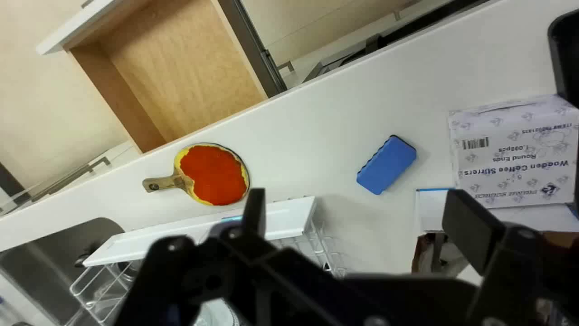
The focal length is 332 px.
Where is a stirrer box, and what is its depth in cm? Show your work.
Position in the image: (511, 153)
Edge pixels: (512, 101), (520, 206)
Apparent span = √((520 − 512)² + (206 − 101)²) = 105 px
Physical span ≈ 14.7 cm
Distance from the camera = focal length × physical span ÷ apparent span = 332 × 14.7 ÷ 105 = 46.5 cm
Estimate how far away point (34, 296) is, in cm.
139.3
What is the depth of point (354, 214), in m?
0.64
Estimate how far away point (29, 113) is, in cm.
175.5
